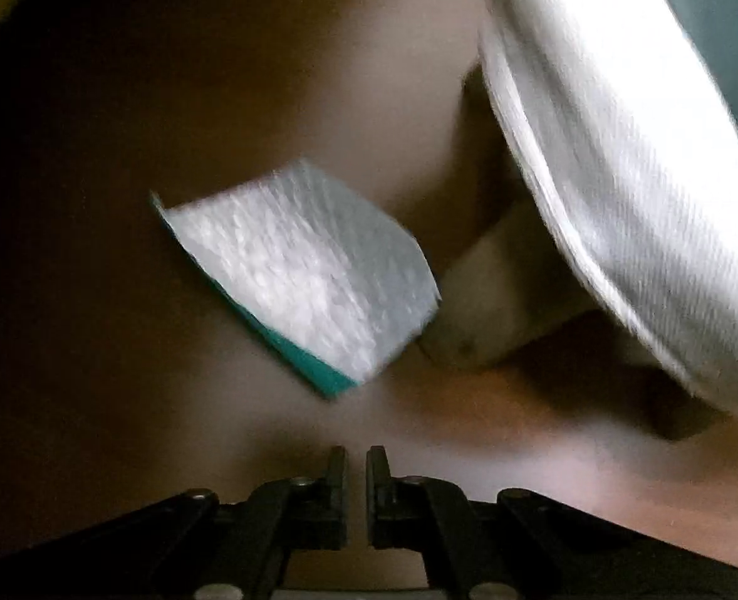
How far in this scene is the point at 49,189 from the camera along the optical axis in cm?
20.4

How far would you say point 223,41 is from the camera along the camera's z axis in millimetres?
247

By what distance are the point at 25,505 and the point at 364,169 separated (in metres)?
0.242

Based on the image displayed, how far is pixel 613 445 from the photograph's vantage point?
0.772 feet

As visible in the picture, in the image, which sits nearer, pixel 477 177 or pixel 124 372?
pixel 124 372

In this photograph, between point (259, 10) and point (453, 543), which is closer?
point (453, 543)

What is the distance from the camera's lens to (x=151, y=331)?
20.0 cm

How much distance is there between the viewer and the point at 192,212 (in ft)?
0.695

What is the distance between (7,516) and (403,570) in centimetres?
19.8

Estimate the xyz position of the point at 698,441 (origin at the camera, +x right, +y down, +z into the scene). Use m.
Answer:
(0.223, 0.088, 0.252)

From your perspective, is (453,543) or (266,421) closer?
(453,543)

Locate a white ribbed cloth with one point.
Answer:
(644, 192)

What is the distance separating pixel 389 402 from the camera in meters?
0.215

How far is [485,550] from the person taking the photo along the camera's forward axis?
2.72 inches

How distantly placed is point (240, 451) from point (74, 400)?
83 mm

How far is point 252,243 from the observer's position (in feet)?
0.702

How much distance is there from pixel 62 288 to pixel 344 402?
14.8cm

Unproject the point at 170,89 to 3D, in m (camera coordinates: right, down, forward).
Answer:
(-0.109, -0.121, 0.231)
